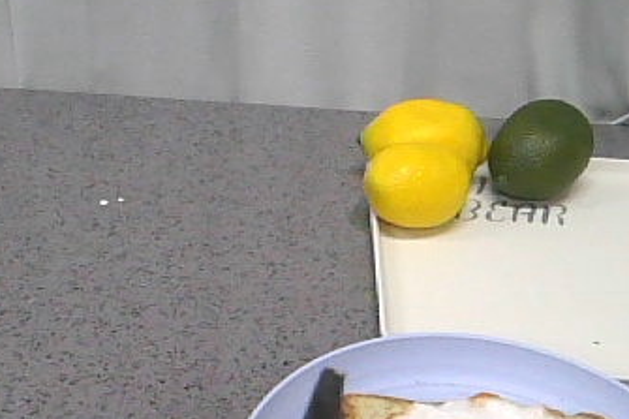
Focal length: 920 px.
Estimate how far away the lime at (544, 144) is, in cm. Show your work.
Physical size ≈ 7.3 cm
Edges: (511, 195), (570, 106)
Size in the image = sqrt((570 - 511)^2 + (195 - 106)^2) = 107 px
Depth = focal length * physical size / size in the image = 920 * 7.3 / 107 = 62.8 cm
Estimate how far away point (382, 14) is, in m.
0.747
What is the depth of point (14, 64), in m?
0.770
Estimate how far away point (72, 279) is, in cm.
56.2
